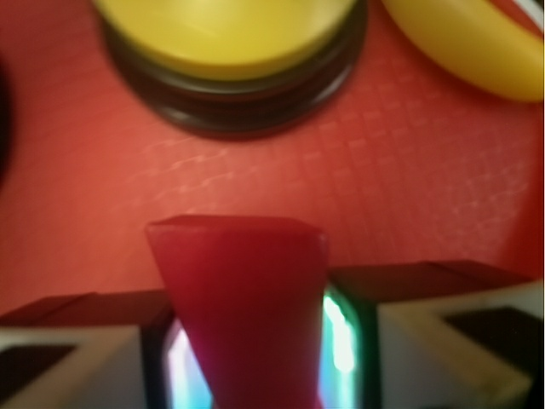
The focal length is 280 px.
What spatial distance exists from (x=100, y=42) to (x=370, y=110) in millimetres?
100

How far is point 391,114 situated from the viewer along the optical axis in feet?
0.319

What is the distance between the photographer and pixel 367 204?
0.097 m

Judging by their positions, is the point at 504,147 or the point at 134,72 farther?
the point at 504,147

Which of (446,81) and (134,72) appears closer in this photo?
(134,72)

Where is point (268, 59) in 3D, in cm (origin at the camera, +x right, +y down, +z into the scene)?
(0.2, -3.5, 6.5)

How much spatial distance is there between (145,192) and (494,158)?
12.8cm

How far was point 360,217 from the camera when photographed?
0.097 metres

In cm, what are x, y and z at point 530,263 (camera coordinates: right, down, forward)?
(10.5, 2.1, 9.8)

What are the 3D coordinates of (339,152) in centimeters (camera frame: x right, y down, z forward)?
(2.8, -2.0, 9.7)

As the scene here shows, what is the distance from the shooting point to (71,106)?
95 mm

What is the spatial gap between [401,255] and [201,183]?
7.4cm

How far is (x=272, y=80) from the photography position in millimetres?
72

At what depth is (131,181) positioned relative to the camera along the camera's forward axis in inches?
3.75

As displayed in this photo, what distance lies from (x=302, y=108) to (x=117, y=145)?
0.208 ft

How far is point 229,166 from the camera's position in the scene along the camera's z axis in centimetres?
9.6

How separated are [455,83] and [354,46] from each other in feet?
0.150

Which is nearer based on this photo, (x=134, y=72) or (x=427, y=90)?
(x=134, y=72)

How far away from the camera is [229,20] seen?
0.199 ft

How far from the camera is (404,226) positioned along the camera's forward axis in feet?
0.320

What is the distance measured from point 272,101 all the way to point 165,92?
0.030 metres
